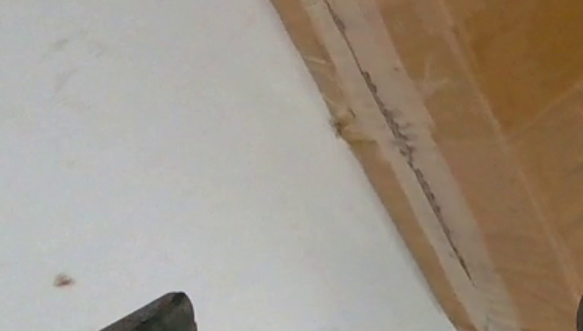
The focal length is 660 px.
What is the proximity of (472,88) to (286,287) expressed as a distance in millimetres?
161

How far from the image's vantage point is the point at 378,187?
1.192ft

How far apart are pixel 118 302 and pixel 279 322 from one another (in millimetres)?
82

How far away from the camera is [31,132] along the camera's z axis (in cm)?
31.6

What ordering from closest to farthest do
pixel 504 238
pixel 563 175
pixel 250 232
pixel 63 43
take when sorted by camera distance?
pixel 563 175 < pixel 504 238 < pixel 63 43 < pixel 250 232

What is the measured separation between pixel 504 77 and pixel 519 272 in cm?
9.3

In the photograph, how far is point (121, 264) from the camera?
12.87 inches

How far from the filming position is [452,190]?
293mm

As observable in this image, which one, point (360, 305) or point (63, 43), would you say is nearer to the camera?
point (63, 43)

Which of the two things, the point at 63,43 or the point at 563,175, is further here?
the point at 63,43

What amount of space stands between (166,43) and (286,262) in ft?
0.41

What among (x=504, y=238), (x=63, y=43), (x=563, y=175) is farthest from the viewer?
(x=63, y=43)

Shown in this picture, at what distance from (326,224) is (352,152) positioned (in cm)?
4.2

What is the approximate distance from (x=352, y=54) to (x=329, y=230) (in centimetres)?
10.5

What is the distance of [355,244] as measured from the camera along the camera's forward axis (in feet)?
1.21

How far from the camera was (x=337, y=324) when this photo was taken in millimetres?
363

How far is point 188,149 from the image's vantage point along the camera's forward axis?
1.110 feet

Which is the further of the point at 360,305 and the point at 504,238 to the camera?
the point at 360,305

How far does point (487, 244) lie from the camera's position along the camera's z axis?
11.55 inches

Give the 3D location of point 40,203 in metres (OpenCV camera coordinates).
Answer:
(-0.111, 0.018, 0.316)

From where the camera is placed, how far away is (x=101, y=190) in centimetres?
32.5

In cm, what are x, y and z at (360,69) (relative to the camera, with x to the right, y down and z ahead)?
(3.2, -4.3, 30.5)

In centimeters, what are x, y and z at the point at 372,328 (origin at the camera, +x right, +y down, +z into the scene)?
(4.7, 9.4, 37.1)
